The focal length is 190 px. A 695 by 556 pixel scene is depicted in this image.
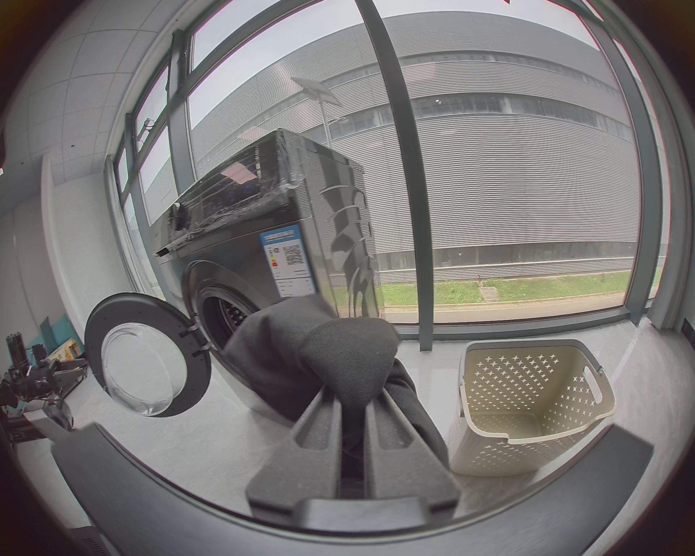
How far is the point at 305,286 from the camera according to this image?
0.27 metres

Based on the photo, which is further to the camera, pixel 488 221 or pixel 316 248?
pixel 488 221

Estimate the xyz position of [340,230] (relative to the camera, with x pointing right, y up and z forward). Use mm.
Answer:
(-13, 87, 340)

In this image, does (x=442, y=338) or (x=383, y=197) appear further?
(x=442, y=338)

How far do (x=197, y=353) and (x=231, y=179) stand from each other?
55.0 centimetres

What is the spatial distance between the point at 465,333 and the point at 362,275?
75.2cm

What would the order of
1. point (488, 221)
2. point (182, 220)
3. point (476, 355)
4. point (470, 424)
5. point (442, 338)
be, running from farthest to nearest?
point (442, 338)
point (488, 221)
point (476, 355)
point (182, 220)
point (470, 424)

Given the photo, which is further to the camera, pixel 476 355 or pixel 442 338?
pixel 442 338

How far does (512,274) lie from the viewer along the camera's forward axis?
2.315 feet

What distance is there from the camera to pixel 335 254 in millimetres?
312

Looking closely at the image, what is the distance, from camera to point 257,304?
0.33m

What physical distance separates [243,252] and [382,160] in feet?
2.30

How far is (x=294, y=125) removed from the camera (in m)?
0.76

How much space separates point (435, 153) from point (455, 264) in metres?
0.48

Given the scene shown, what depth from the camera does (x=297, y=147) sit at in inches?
8.50

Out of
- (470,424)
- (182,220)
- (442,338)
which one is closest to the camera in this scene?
(470,424)

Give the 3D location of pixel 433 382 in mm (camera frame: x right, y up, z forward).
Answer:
(367, -447, 699)

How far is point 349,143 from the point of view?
2.373 feet

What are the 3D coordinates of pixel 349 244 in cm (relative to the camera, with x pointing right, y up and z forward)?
(0.3, 6.8, 37.9)

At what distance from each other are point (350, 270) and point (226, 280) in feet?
0.84

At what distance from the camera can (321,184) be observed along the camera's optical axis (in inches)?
10.90

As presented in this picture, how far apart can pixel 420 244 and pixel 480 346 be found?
0.41 metres

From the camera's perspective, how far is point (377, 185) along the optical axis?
758 millimetres
